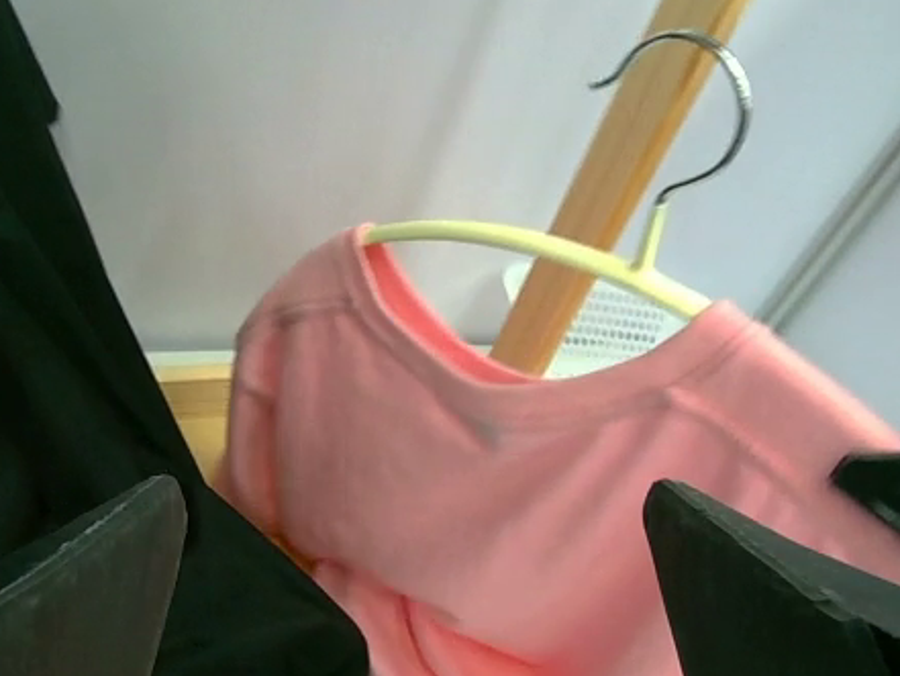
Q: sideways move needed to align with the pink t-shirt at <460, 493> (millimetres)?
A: Should be 15 millimetres to the right.
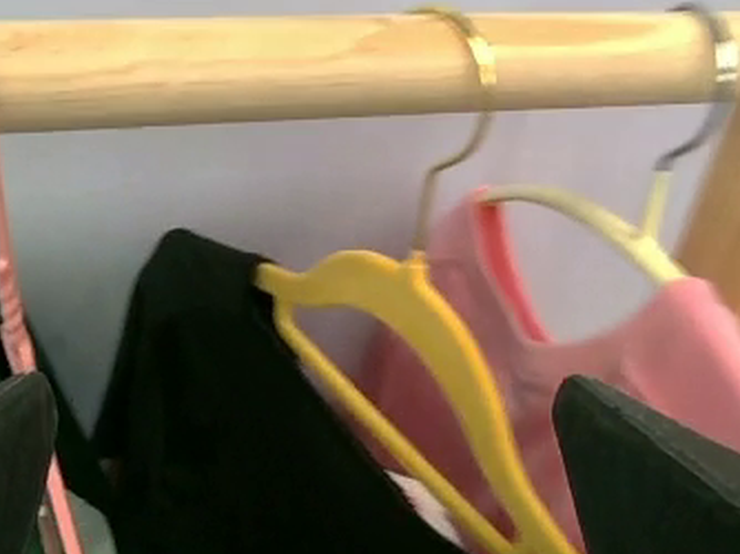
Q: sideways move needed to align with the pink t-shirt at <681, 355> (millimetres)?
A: Should be 114 millimetres to the right.
